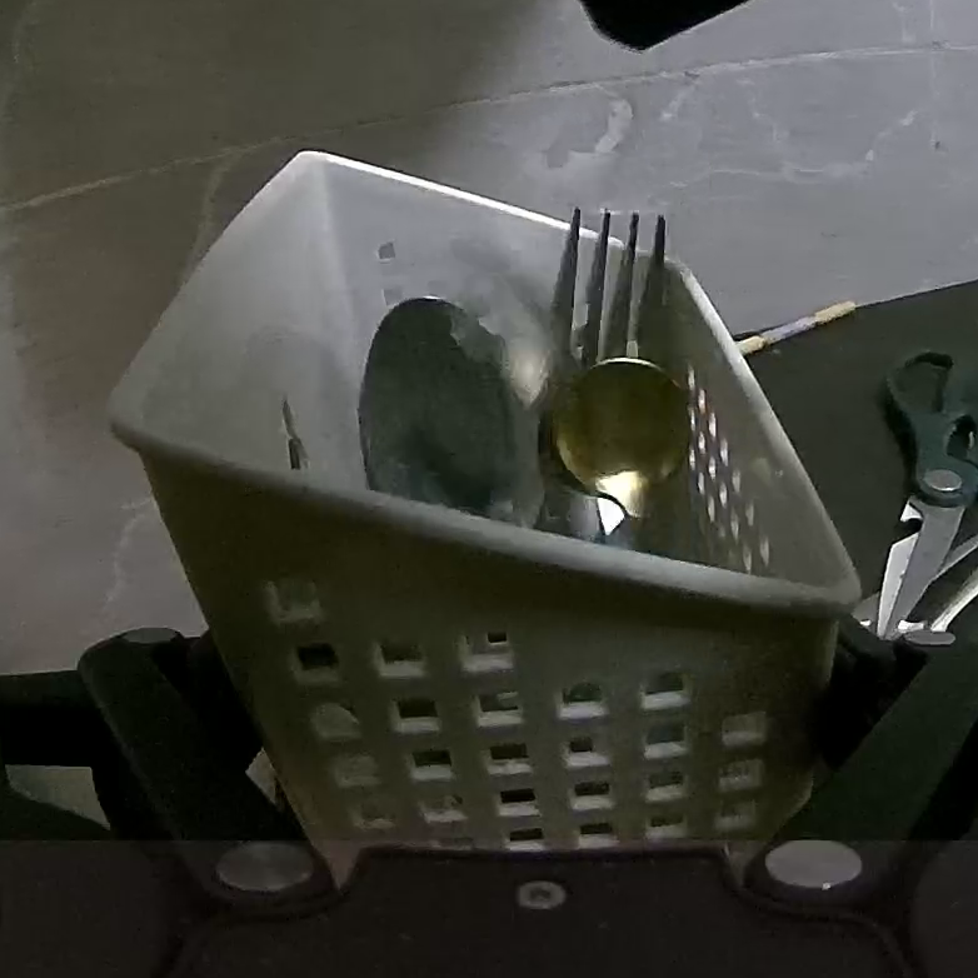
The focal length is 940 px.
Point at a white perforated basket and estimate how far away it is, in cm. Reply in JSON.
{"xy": [480, 587], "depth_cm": 9.9}
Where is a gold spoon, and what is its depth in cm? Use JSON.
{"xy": [618, 430], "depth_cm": 19.2}
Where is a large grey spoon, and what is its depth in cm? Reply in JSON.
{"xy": [443, 424], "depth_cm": 18.9}
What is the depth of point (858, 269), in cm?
49.8
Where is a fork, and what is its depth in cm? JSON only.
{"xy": [605, 319], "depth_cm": 20.2}
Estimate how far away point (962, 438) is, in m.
0.370
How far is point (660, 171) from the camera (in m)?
0.445
